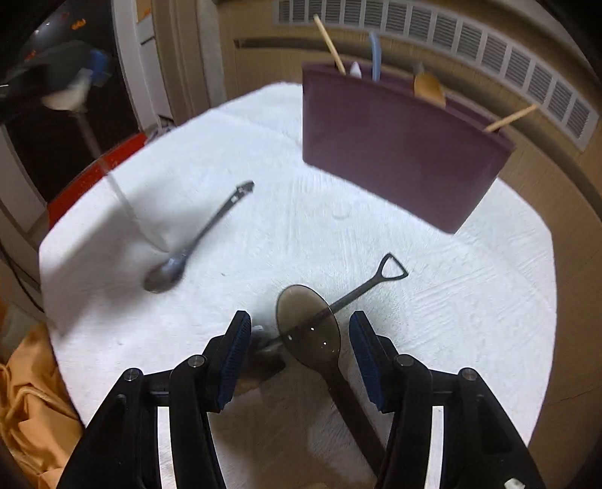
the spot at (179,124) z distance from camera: 0.564 m
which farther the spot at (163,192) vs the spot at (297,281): the spot at (163,192)
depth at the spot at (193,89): 0.442 m
